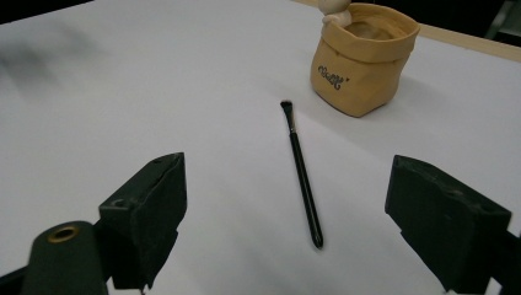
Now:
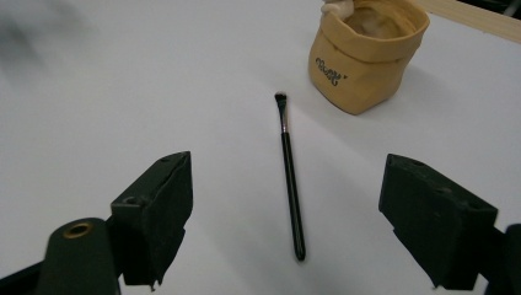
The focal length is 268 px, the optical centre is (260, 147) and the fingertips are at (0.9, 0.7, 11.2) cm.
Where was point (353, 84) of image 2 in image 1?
[355, 85]
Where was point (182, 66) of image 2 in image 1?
[190, 81]
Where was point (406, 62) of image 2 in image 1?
[402, 64]
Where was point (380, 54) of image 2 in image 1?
[379, 54]
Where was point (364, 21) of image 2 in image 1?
[360, 34]
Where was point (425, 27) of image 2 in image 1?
[417, 32]
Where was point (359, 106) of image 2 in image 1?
[361, 108]
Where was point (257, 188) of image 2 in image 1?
[269, 184]
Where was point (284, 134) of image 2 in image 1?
[292, 134]
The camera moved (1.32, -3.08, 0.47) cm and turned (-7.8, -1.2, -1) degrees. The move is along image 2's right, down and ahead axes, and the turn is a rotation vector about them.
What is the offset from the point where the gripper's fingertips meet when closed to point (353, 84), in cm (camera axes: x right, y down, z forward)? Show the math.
In image 1: (355, 85)
Lens distortion: small
Corrected for the turn = (355, 85) rotated by (7.8, 1.2, 1) degrees = (367, 46)
Parallax in y = 46 - 84 = -38 px
Pixels from centre = 46 - 147 = -101 px
Depth = (focal length * move down - pixels from centre * move ahead) / parallax = (268 * (-3.08) - (-101) * 0.47) / (-38) = (-825.44 - (-47.47)) / (-38) = -777.97 / (-38) = 20.5 cm
Right of the camera = (x - centre x) * depth / focal length = (353 - 260) * 20.5 / 268 = 7.1 cm
Down from the camera = (y - centre y) * depth / focal length = (84 - 147) * 20.5 / 268 = -4.8 cm
Offset = (right, down, depth) - fingertips = (7.1, -4.8, 20.5) - (0.9, 0.7, 11.2) = (6.2, -5.5, 9.3) cm
Would the fingertips close on that exact spot? no
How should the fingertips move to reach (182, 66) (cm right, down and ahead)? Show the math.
In image 1: (190, 81)
Lens distortion: small
Corrected for the turn = (190, 81) rotated by (7.8, 1.2, 1) degrees = (195, 40)
Parallax in y = 40 - 66 = -26 px
Pixels from centre = 40 - 147 = -107 px
Depth = (focal length * move down - pixels from centre * move ahead) / parallax = (268 * (-3.08) - (-107) * 0.47) / (-26) = (-825.44 - (-50.29)) / (-26) = -775.15 / (-26) = 29.8 cm
Right of the camera = (x - centre x) * depth / focal length = (182 - 260) * 29.8 / 268 = -8.7 cm
Down from the camera = (y - centre y) * depth / focal length = (66 - 147) * 29.8 / 268 = -9.0 cm
Offset = (right, down, depth) - fingertips = (-8.7, -9.0, 29.8) - (0.9, 0.7, 11.2) = (-9.6, -9.7, 18.6) cm
Would the fingertips close on that exact spot? no
